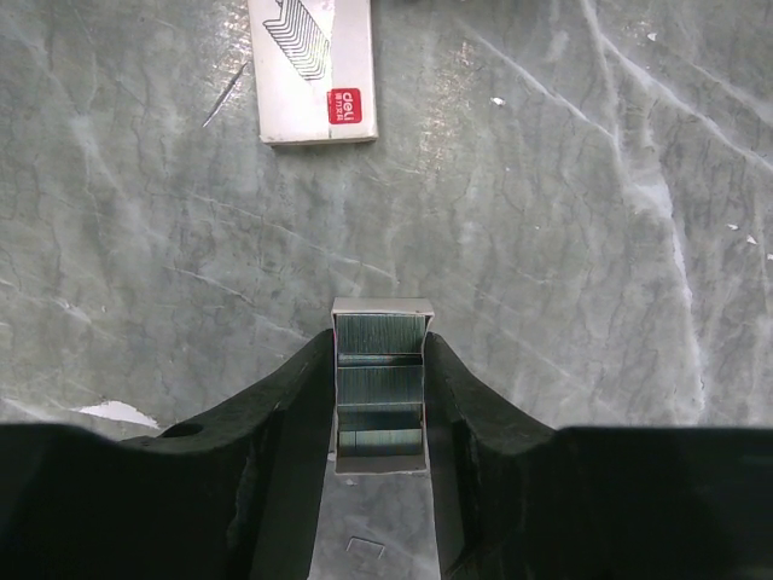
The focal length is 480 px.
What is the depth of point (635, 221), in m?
0.153
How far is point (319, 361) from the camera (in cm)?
11.9
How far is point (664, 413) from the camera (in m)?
0.170
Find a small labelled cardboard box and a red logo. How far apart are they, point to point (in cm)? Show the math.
Small labelled cardboard box: at (312, 45), depth ≈ 11.7 cm
Red logo: at (344, 102), depth ≈ 12.0 cm
Gap across the image ≈ 1.5 cm
Depth gap = 12.0 - 11.7 = 0.3 cm
Total distance = √(gap across the image² + depth gap²) = √(1.5² + 0.3²) = 1.5 cm
